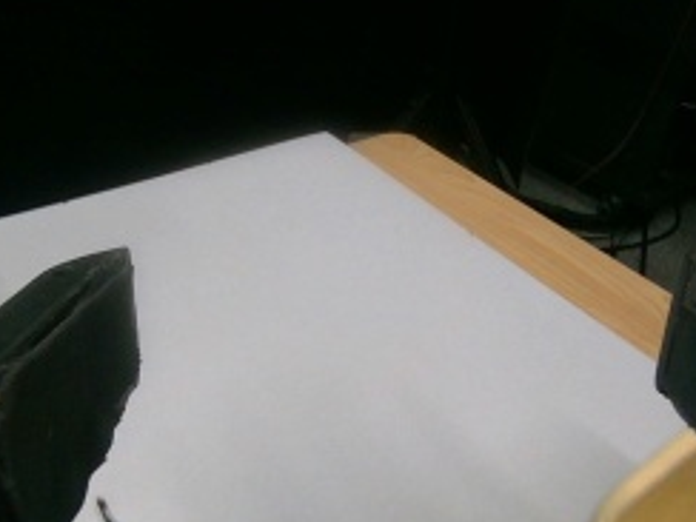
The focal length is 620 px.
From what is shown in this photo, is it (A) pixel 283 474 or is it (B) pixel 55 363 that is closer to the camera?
(B) pixel 55 363

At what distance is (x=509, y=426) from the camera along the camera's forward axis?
0.336m

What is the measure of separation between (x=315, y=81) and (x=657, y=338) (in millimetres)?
887

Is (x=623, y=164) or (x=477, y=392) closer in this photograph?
(x=477, y=392)

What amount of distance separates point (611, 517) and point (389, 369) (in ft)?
0.644

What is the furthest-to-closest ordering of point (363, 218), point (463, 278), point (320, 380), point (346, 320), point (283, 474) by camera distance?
point (363, 218) > point (463, 278) > point (346, 320) > point (320, 380) > point (283, 474)

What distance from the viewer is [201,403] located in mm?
337

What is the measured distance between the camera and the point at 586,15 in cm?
146.3

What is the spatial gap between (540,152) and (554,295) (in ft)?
4.545

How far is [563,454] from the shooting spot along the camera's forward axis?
32.4cm

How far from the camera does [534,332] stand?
1.301 ft

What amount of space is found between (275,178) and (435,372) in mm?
244

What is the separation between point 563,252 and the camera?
0.503 metres

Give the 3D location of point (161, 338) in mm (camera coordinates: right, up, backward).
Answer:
(-113, -47, -374)

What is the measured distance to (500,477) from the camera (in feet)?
1.020

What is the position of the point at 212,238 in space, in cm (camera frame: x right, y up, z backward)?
(-10.0, 1.7, -45.7)

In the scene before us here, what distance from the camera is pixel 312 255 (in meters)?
0.447

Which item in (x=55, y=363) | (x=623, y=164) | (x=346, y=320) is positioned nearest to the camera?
(x=55, y=363)

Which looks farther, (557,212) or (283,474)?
(557,212)

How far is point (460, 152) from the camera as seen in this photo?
1659mm

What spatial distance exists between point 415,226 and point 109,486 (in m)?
0.284

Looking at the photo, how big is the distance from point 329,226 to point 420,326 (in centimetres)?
12.2

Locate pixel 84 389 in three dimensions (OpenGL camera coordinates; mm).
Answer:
(-33, -16, -76)
